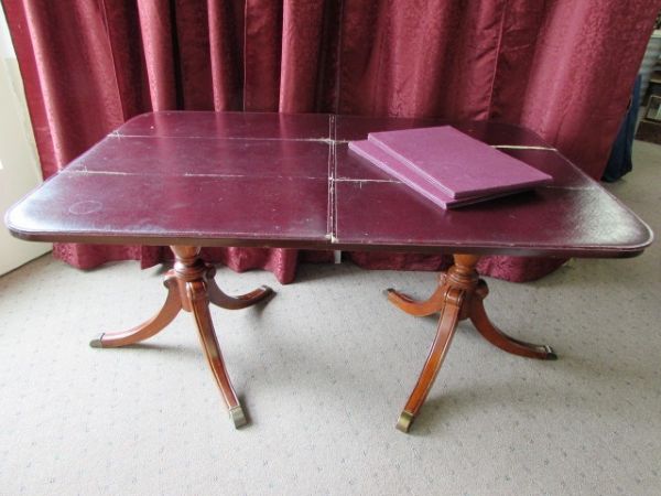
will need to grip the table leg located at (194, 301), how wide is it 1.9 feet.
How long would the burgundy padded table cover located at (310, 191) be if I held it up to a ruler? 4.4 feet.
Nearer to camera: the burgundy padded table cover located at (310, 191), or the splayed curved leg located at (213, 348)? The burgundy padded table cover.
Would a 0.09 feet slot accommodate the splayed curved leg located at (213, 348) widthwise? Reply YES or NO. NO.
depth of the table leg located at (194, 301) 5.0 feet.
